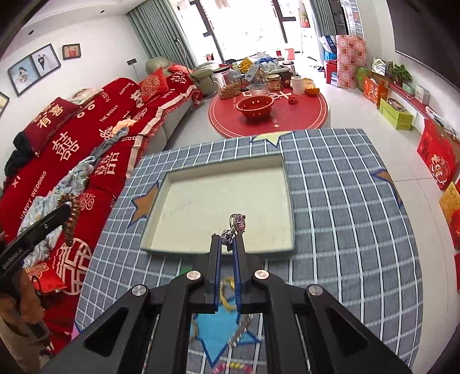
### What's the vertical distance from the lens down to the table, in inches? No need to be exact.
11 inches

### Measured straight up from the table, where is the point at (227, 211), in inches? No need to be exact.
0 inches

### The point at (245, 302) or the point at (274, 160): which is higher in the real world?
The point at (245, 302)

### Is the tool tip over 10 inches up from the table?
No

